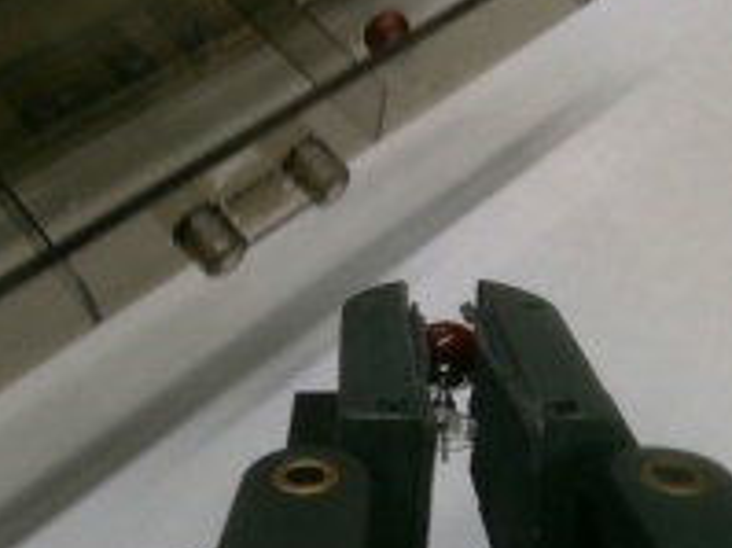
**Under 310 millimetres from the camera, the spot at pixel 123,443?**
Yes.

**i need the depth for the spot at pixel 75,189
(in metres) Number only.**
0.208

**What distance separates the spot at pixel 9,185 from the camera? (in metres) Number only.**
0.206

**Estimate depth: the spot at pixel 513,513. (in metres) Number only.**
0.080

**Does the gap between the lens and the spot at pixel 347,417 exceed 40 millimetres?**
Yes.

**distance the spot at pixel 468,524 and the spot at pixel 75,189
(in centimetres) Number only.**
12.9

